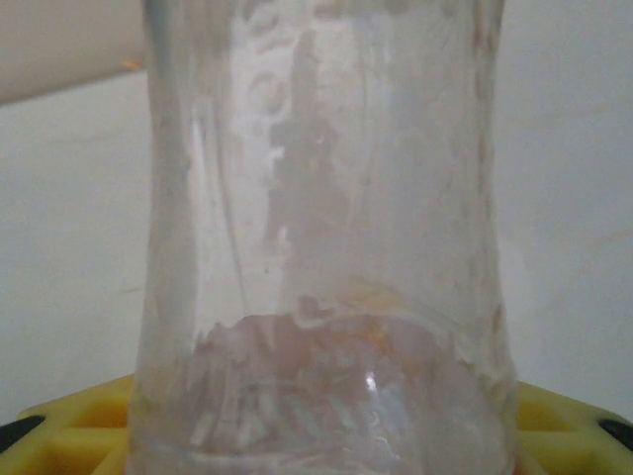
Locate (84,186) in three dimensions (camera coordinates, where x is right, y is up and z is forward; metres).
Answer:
(-0.241, 0.053, 0.403)

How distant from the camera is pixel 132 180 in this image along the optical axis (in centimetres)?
38.6

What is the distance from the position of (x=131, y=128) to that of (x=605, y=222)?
16.73 inches

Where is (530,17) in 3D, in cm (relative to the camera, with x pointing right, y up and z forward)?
(17.0, 17.4, 30.3)

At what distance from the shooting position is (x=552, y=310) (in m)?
0.26

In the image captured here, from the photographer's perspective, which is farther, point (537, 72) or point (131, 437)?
point (537, 72)

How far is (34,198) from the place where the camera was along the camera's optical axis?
1.381ft

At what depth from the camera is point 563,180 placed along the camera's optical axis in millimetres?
276

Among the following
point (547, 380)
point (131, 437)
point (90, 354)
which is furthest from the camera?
point (90, 354)

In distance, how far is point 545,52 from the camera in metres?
0.29

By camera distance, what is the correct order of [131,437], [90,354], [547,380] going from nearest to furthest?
1. [131,437]
2. [547,380]
3. [90,354]

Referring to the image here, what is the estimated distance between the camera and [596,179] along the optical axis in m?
0.27

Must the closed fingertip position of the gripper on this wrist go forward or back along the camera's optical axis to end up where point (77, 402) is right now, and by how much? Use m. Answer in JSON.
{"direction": "back", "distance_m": 0.024}

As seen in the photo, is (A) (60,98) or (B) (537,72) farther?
(A) (60,98)

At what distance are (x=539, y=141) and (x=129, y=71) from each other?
41.9 centimetres

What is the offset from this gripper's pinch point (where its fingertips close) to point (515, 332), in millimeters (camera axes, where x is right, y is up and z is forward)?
(137, -31, 172)

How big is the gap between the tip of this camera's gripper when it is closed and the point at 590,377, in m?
0.24

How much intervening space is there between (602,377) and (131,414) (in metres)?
0.28

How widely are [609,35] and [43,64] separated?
1.770 feet

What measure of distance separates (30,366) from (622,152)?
0.54 metres

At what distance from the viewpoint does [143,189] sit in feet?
1.25

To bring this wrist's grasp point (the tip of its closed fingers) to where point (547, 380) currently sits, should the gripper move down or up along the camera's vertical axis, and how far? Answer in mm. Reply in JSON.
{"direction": "down", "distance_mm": 61}

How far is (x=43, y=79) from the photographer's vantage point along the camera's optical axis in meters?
0.45

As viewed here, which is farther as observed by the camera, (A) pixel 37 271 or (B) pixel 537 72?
(A) pixel 37 271

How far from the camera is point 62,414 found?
6.6cm

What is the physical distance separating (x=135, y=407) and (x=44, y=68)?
0.50 metres

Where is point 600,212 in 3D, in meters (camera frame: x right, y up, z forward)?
(0.197, 0.017, 0.265)
